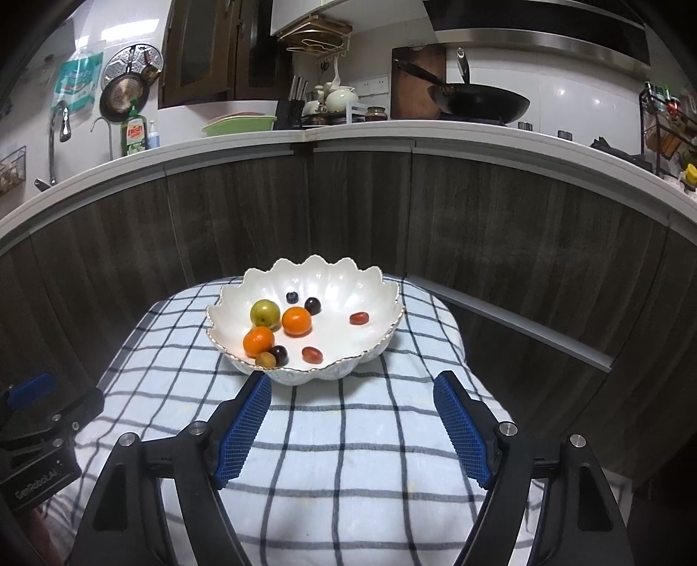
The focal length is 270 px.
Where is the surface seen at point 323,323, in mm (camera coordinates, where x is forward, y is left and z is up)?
(428, 47, -38)

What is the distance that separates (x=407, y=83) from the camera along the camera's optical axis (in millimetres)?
886

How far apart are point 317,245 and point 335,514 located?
32.34 inches

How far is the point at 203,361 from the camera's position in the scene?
35.1 centimetres

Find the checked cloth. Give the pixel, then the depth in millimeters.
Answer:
[349, 457], 236 millimeters

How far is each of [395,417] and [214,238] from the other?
2.109 ft

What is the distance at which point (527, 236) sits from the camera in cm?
44.4

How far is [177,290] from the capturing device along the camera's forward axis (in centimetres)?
61.9

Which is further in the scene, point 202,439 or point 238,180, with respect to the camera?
point 238,180

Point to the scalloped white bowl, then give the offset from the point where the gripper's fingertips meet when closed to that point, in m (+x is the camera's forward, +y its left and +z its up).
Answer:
[375,291], offset (0.306, -0.036, 0.050)

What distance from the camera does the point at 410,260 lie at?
0.676 metres

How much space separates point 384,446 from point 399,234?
1.746 feet

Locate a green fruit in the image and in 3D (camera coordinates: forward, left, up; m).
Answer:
(265, 311), at (0.388, 0.131, -0.018)

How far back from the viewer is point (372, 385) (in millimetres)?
322

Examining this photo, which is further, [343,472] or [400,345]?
[400,345]

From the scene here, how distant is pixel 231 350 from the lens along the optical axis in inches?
13.29

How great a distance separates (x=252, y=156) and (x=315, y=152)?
20.0 centimetres

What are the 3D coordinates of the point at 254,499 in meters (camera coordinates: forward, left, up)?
(0.189, 0.092, -0.188)

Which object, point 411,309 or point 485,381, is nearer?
point 411,309

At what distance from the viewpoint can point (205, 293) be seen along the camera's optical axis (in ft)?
1.698
